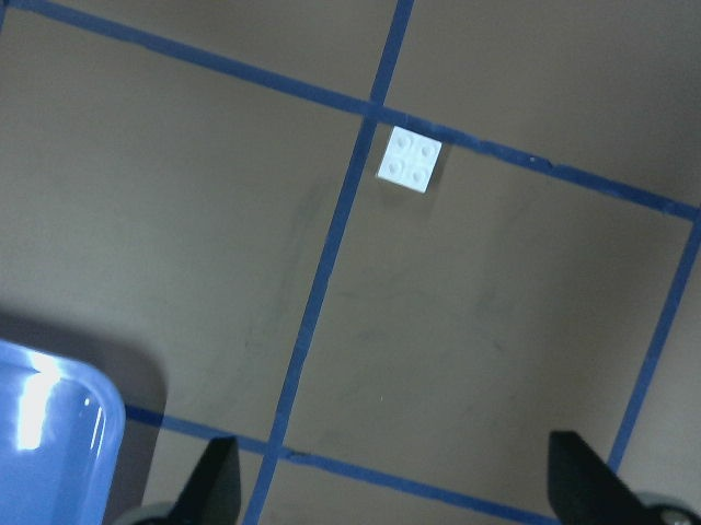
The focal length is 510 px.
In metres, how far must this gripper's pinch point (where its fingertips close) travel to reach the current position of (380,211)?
0.202

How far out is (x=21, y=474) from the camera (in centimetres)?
35.2

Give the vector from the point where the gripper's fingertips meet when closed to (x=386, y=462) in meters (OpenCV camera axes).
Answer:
(0.012, 0.084, 0.202)

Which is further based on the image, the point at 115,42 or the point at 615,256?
the point at 615,256

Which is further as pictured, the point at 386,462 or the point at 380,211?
the point at 386,462

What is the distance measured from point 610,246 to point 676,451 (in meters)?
0.161

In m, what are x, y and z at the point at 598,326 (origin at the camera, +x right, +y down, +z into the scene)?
(0.171, 0.045, 0.355)

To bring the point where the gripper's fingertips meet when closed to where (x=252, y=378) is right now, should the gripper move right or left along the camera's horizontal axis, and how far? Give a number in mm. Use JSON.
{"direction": "left", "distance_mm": 81}

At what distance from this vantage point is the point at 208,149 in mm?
331

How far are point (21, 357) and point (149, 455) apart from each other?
108 millimetres

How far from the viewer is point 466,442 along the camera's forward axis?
362mm

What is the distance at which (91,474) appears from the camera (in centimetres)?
33.1

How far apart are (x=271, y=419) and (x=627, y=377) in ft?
0.829

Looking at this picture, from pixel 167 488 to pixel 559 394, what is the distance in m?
0.284

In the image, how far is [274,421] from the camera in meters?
0.355

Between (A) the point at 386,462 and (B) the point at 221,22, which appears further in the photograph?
(A) the point at 386,462

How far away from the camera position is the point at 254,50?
1.065 feet

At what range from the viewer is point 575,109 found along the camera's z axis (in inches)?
13.21

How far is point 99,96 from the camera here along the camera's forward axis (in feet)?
1.065

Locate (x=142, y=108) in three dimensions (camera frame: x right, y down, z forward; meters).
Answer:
(-0.135, -0.099, 0.327)

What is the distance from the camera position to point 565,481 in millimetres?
133

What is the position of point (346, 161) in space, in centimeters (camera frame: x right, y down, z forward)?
(-0.4, -6.7, 33.5)

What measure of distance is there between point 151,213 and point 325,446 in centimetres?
19.9

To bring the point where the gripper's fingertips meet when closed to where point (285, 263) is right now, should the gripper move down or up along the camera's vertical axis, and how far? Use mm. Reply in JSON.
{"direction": "up", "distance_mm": 57}

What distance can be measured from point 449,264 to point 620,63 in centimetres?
17.2
